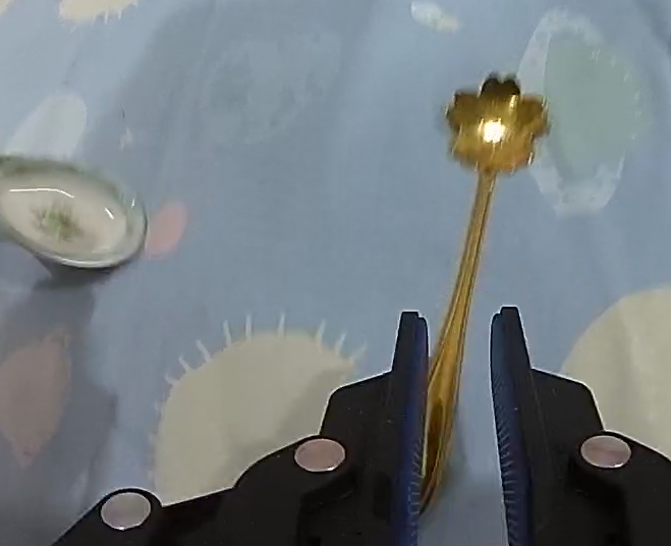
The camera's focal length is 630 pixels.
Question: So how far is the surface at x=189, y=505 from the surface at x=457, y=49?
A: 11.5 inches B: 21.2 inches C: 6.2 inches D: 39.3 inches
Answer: C: 6.2 inches

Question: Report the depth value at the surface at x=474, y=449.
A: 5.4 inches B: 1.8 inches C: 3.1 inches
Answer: A: 5.4 inches

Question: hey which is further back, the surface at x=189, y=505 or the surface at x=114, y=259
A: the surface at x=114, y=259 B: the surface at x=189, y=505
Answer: A: the surface at x=114, y=259

